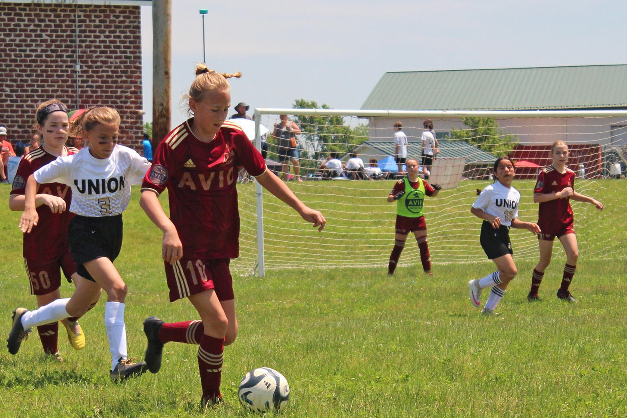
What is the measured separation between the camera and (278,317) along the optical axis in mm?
9793

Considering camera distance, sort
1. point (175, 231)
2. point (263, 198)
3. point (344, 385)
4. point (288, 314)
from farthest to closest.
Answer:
point (263, 198)
point (288, 314)
point (344, 385)
point (175, 231)

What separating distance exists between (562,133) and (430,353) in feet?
37.0

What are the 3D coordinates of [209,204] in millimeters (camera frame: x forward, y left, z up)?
(5213, 630, 30)

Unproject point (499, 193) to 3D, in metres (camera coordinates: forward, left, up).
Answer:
(9.92, -2.13, 0.17)

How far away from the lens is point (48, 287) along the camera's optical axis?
6.94 meters

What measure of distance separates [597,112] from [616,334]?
997 centimetres

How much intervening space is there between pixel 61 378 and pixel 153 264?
454 inches

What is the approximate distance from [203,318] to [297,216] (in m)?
16.2

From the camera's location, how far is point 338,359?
6.79 m

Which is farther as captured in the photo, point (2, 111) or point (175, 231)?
point (2, 111)

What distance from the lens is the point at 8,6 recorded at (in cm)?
2469

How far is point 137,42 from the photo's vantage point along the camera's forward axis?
25.5m

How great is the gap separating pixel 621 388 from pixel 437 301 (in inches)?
207

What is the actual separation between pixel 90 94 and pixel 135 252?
27.9 feet

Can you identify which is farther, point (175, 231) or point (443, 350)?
point (443, 350)

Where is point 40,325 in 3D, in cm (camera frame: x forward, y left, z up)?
(691, 219, -93)

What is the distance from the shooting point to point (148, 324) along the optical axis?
593cm

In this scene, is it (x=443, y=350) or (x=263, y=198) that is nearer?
(x=443, y=350)

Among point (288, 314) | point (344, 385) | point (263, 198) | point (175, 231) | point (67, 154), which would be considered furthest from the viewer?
point (263, 198)

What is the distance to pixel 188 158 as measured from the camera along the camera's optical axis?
519 centimetres

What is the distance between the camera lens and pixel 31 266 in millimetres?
6879

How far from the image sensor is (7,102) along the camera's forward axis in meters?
24.7
